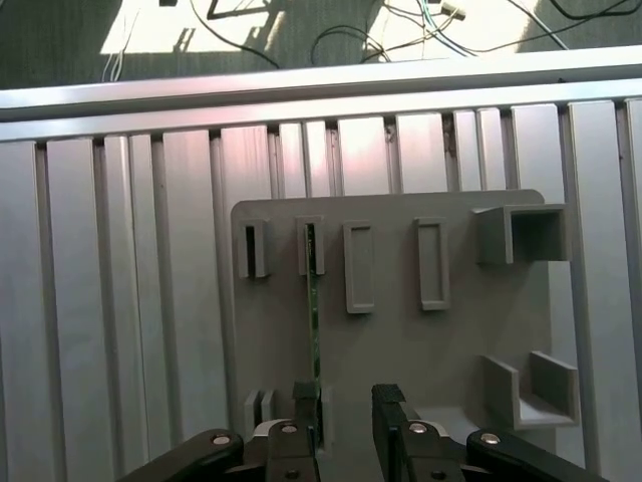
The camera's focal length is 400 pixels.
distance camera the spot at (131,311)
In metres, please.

~0.268 m

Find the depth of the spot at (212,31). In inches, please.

~43.8 in

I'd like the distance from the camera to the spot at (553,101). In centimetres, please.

~27.0 cm

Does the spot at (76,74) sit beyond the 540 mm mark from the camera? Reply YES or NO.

YES

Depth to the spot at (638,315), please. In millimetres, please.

~266 mm

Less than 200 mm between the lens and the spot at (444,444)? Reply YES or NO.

YES

